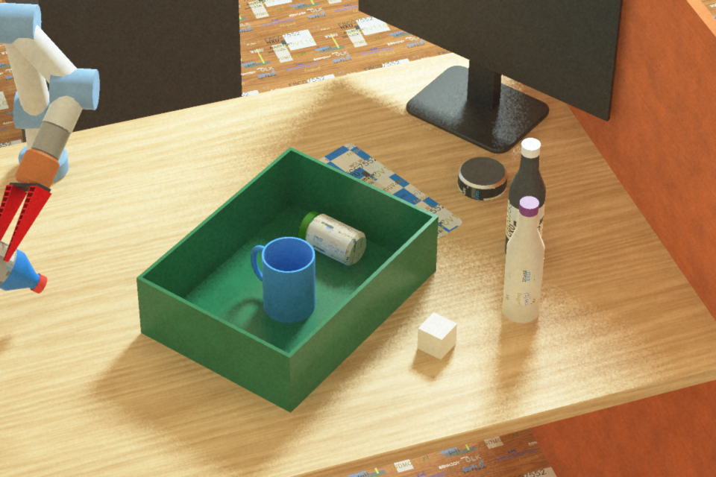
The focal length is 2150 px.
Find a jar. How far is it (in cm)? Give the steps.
Position in the image: (333, 238)
Edges: (301, 222), (362, 252)
Span in pixels = sqrt((362 - 301)^2 + (252 - 222)^2) = 68 px
Actual span ≈ 11.4 cm
Distance from the camera = focal length * actual span / span in pixels = 2150 * 11.4 / 68 = 360.4 cm
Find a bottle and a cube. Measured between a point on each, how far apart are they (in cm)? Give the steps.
Bottle: pixel (523, 266), depth ≈ 337.8 cm
Cube: pixel (437, 335), depth ≈ 337.3 cm
Offset in the image plane ≈ 17.4 cm
Depth offset = 337.8 - 337.3 = 0.5 cm
Distance = sqrt(offset in the image plane^2 + depth offset^2) = sqrt(17.4^2 + 0.5^2) = 17.4 cm
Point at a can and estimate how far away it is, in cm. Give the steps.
Position in the image: (482, 179)
Edges: (458, 178), (506, 178)
Span in pixels = 506 - 458 = 48 px
Actual span ≈ 8.3 cm
Distance from the camera = focal length * actual span / span in pixels = 2150 * 8.3 / 48 = 371.8 cm
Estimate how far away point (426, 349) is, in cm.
340.2
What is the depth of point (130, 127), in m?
3.827
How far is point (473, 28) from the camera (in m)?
3.755
